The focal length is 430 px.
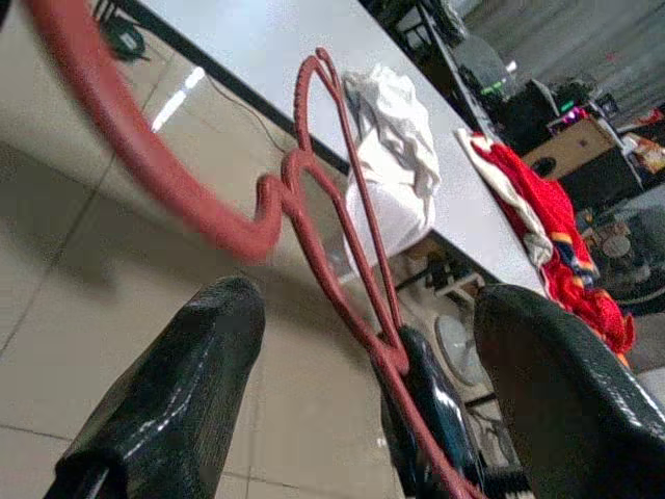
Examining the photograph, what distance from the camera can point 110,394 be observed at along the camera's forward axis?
0.062 metres

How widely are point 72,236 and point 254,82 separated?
2.336 feet

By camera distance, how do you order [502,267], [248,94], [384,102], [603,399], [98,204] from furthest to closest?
[98,204] > [502,267] > [384,102] > [248,94] > [603,399]

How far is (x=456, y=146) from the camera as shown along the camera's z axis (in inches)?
37.93

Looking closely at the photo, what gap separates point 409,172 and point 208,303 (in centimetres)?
48.6

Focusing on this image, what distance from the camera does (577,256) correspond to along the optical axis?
1.052 m

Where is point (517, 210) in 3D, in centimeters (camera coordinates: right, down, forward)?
(41.6, -9.0, 96.6)

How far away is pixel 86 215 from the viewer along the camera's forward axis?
945 mm

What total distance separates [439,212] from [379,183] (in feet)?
0.505

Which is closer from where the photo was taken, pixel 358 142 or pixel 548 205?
pixel 358 142

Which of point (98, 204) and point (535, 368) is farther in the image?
point (98, 204)

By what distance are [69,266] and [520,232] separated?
97.5 cm

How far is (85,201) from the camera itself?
37.83 inches

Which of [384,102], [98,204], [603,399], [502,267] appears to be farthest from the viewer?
[98,204]

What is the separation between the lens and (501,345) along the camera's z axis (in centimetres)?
9.0

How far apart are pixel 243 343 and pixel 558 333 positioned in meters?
0.059

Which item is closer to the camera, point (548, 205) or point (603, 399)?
point (603, 399)

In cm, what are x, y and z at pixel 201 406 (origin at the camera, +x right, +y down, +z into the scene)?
(-2.0, 2.4, 6.4)

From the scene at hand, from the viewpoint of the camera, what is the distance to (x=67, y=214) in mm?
911

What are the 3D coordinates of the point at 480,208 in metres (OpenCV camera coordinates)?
(0.278, -0.079, 0.813)

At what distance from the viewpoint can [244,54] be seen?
40.7 cm

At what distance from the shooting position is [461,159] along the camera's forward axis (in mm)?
915

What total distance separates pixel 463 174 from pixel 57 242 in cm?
84.2
